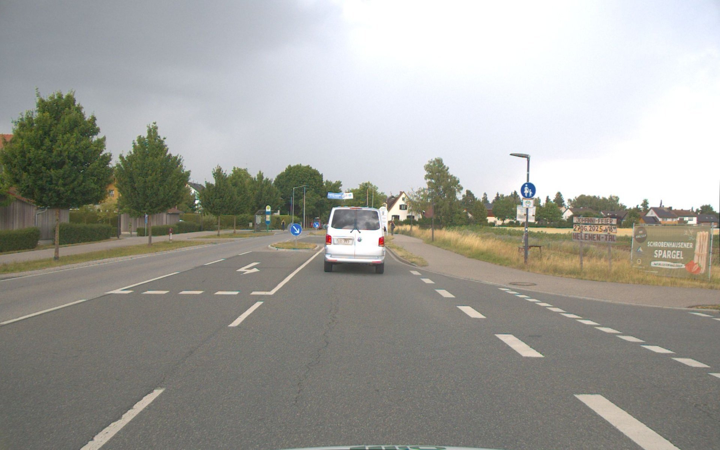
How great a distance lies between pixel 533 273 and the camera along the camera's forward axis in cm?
2037

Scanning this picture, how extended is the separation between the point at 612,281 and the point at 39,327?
1530 cm

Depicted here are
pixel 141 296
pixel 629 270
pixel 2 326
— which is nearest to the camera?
pixel 2 326

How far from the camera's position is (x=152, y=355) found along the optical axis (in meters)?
6.84

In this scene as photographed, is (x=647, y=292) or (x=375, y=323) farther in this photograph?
(x=647, y=292)

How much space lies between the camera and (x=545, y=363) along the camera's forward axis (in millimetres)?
6639

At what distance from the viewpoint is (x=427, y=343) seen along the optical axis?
767cm

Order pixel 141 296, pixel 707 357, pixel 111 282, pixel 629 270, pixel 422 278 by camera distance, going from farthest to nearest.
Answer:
pixel 629 270, pixel 422 278, pixel 111 282, pixel 141 296, pixel 707 357

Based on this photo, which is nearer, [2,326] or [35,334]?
[35,334]

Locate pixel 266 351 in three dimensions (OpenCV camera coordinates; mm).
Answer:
(-1180, 1467, 7155)

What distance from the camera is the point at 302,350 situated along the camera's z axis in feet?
23.6

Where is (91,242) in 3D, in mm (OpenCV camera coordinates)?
(-19037, 1396, 42003)

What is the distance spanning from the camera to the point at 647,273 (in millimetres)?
18788

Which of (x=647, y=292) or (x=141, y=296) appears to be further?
(x=647, y=292)

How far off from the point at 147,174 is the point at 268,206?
30120 mm

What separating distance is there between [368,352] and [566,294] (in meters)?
8.91

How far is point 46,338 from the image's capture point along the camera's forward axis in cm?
776

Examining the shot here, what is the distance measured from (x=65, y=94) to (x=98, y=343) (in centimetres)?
2245

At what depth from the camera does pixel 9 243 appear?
33.2m

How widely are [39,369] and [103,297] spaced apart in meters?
5.95

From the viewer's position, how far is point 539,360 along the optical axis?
680 cm

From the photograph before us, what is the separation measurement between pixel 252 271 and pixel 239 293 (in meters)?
5.36

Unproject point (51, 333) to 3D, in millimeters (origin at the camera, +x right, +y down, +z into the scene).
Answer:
(-4239, 1448, 8178)
